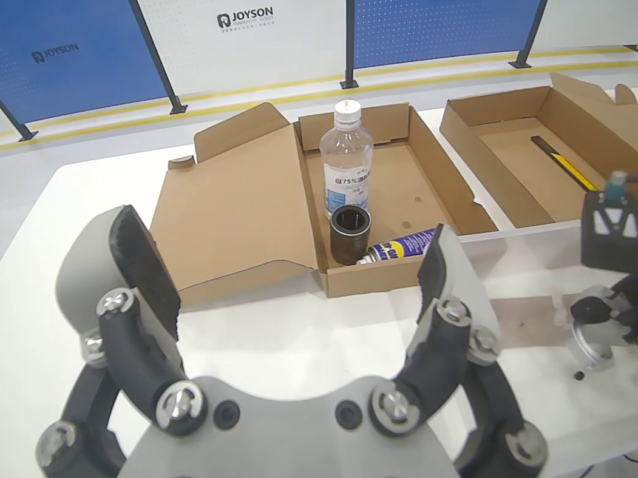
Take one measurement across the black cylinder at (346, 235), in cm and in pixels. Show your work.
Real size ≈ 4.6 cm
Endpoints: (330, 235), (368, 235)
Apparent size = 368 - 330 = 38 px
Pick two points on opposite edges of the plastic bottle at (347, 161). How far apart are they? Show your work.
Real size ≈ 13.4 cm
Endpoints: (341, 100), (352, 204)
Apparent size = √((352 - 341)² + (204 - 100)²) = 105 px
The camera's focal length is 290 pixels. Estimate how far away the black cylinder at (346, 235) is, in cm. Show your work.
Depth = focal length × real size / apparent size = 290 × 4.6 / 38 = 35.1 cm
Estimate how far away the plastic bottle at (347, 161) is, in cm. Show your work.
Depth = focal length × real size / apparent size = 290 × 13.4 / 105 = 37.0 cm
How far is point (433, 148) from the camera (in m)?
0.463
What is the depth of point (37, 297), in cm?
42.3
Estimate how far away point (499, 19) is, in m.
2.098
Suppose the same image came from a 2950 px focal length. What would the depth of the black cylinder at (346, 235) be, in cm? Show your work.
Depth = focal length × real size / apparent size = 2950 × 4.6 / 38 = 357.1 cm
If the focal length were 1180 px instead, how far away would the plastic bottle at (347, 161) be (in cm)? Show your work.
Depth = focal length × real size / apparent size = 1180 × 13.4 / 105 = 150.6 cm
